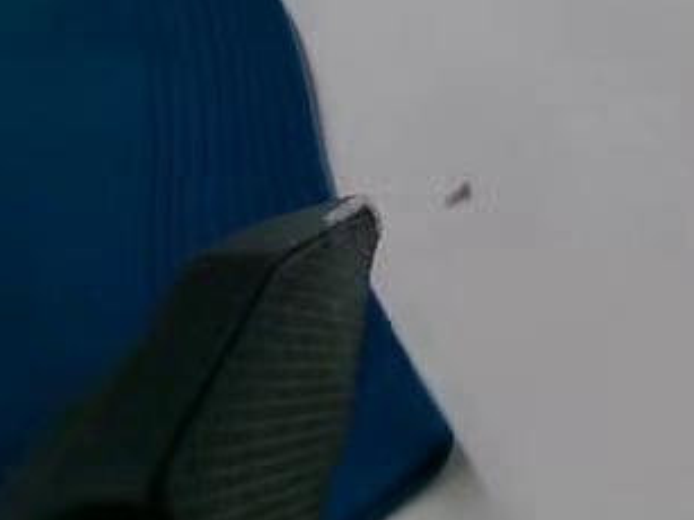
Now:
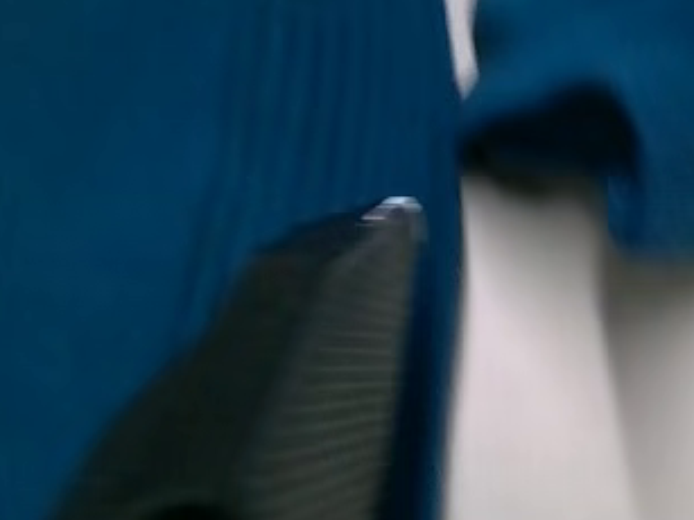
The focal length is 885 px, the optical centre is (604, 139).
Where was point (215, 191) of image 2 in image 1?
[152, 73]
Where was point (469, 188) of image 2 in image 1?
[304, 45]
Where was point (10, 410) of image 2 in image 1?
[77, 182]
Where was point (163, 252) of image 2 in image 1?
[133, 103]
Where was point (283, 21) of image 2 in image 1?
out of view
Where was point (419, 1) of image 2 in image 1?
out of view
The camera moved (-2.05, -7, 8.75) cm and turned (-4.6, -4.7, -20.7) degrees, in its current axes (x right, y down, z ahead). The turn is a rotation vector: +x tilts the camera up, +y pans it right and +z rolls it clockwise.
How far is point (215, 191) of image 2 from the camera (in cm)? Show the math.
Same point in image 1: (152, 73)
Lens distortion: small
Corrected for the turn = (152, 73) rotated by (4.6, 4.7, 20.7) degrees = (295, -134)
Shift in y = -134 - 191 = -325 px
Pixels from centre = -134 - 139 = -273 px
Depth = (focal length * move down - pixels from centre * move ahead) / shift = (885 * (-7) - (-273) * 8.75) / (-325) = (-6195 - (-2388.75)) / (-325) = -3806.25 / (-325) = 11.7 cm
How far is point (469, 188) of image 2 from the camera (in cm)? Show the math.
Same point in image 1: (304, 45)
Lens distortion: small
Corrected for the turn = (304, 45) rotated by (4.6, 4.7, 20.7) degrees = (442, -110)
Shift in y = -110 - 188 = -298 px
Pixels from centre = -110 - 139 = -249 px
Depth = (focal length * move down - pixels from centre * move ahead) / shift = (885 * (-7) - (-249) * 8.75) / (-298) = (-6195 - (-2178.75)) / (-298) = -4016.25 / (-298) = 13.5 cm
